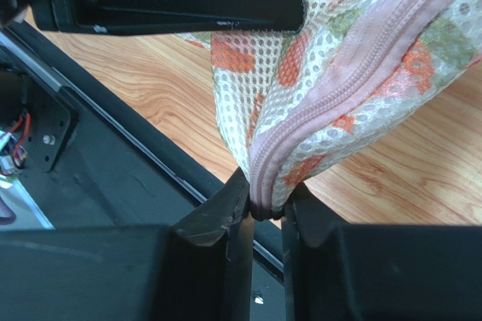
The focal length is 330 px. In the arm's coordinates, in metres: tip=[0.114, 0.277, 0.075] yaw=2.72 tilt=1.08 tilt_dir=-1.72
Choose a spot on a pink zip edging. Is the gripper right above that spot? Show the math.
Pink zip edging: at (345, 78)
Spot straight below the gripper: (317, 176)
Offset right in the image ~ 0.048 m
Offset up in the image ~ 0.025 m
Image right, in the arm's axes = (cos(yaw), sin(yaw)) = (cos(2.72), sin(2.72)) = (-0.912, 0.409)
Image up, in the arm's axes = (-sin(yaw), cos(yaw)) = (-0.409, -0.912)
Move = offset right * image right + offset up * image up = 0.048 * (-0.912, 0.409) + 0.025 * (-0.409, -0.912) = (-0.054, -0.003) m
Target = tip + move = (0.114, 0.277) + (-0.054, -0.003) = (0.060, 0.274) m
Distance to move = sqrt((-0.054)**2 + (-0.003)**2) = 0.054 m
Lined up (within 0.02 m)? 0.054 >= 0.02, so no
